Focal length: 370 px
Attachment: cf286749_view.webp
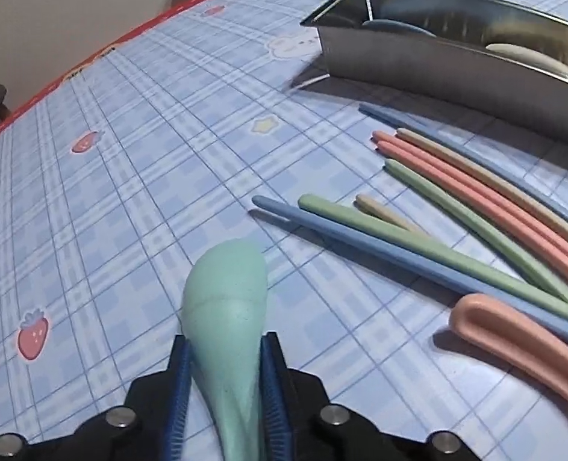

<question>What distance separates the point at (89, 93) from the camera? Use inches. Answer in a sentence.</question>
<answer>The point at (89, 93) appears at a camera distance of 12.3 in.</answer>
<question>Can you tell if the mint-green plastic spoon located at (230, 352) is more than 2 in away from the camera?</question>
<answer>yes</answer>
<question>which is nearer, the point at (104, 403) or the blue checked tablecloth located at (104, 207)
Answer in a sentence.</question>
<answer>Out of the point at (104, 403) and the blue checked tablecloth located at (104, 207), closest to the camera is the point at (104, 403).</answer>
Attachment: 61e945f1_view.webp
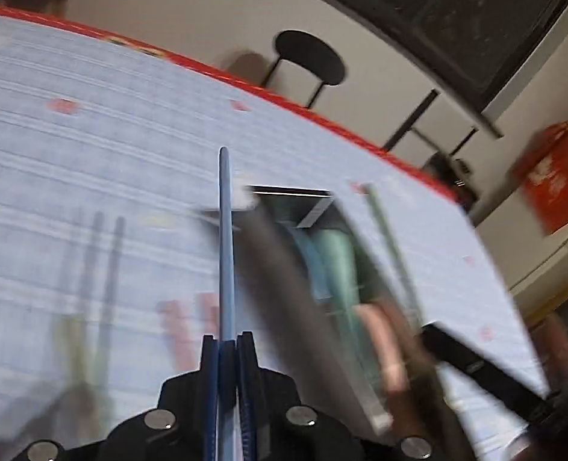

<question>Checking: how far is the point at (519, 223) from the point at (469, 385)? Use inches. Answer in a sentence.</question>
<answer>Taking depth into account, the point at (519, 223) and the point at (469, 385) are 68.1 in apart.</answer>
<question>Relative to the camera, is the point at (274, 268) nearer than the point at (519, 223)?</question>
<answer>yes</answer>
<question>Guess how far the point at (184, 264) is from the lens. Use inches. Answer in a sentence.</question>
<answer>From where the picture was taken, the point at (184, 264) is about 9.4 in away.</answer>
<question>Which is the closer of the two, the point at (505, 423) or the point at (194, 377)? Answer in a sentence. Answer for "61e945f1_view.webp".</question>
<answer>Of the point at (505, 423) and the point at (194, 377), the shallower in depth is the point at (194, 377).</answer>
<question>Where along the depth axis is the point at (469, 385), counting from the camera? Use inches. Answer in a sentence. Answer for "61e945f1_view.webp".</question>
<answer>The distance between the lens and the point at (469, 385) is 13.9 in.</answer>
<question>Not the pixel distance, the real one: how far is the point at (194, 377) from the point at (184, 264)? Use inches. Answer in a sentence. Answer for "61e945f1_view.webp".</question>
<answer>The point at (184, 264) lies at a distance from the point at (194, 377) of about 6.0 in.</answer>
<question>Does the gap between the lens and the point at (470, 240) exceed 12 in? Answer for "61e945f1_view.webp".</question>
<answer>yes</answer>
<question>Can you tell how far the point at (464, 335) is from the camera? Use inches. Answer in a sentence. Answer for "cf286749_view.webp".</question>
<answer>The distance between the lens and the point at (464, 335) is 4.4 in.</answer>
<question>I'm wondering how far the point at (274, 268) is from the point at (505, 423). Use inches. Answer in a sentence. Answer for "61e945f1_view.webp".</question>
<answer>The point at (274, 268) lies at a distance from the point at (505, 423) of about 14.4 in.</answer>
